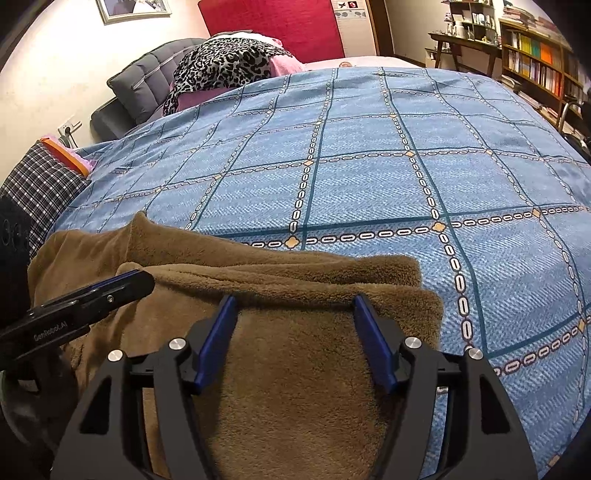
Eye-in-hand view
### What is the true 3D distance from the pants at (295, 369) to the point at (367, 419)?
4.1 centimetres

### From where this photo was taken, how far away is the leopard-print cloth at (221, 59)?
76.8 centimetres

### I'd like the distance from the camera to the point at (264, 95).
50.6 centimetres

### Which would the camera see as farther away: the point at (399, 91) or the point at (255, 192)?
the point at (399, 91)

### Could you check which is nearer to the camera, the pants at (295, 369) or the point at (343, 99)?
the pants at (295, 369)

### Compute the depth of the point at (367, 419) in camera coordinates.
7.1 centimetres

